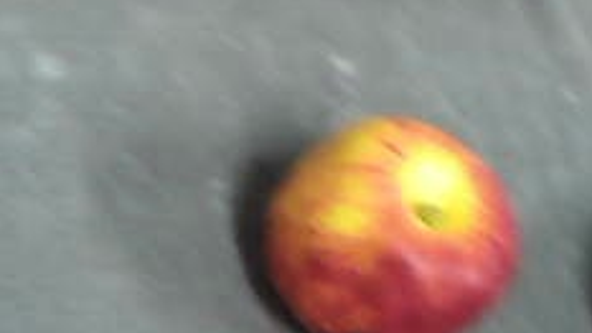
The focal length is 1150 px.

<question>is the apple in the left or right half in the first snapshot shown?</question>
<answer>right</answer>
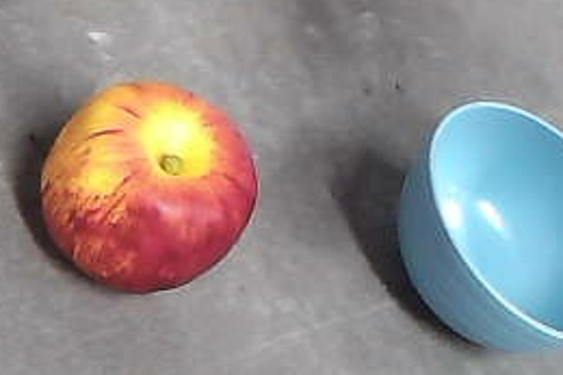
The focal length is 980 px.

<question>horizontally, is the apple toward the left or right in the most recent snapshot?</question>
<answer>left</answer>
